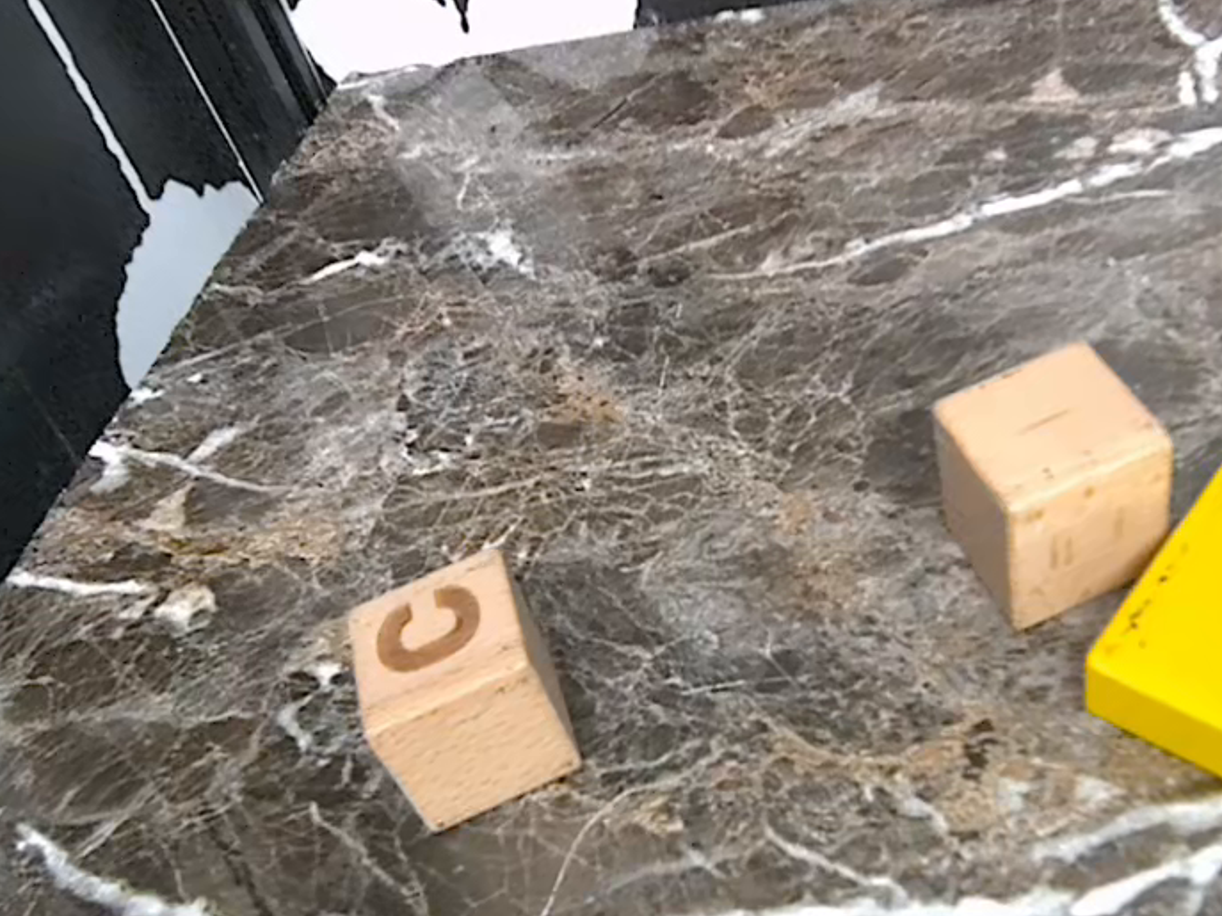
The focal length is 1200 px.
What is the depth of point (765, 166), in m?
0.330
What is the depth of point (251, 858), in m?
0.221
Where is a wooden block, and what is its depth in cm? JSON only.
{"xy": [461, 691], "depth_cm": 19.5}
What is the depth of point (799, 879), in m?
0.192
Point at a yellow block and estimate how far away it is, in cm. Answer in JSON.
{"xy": [1208, 660], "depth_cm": 18.2}
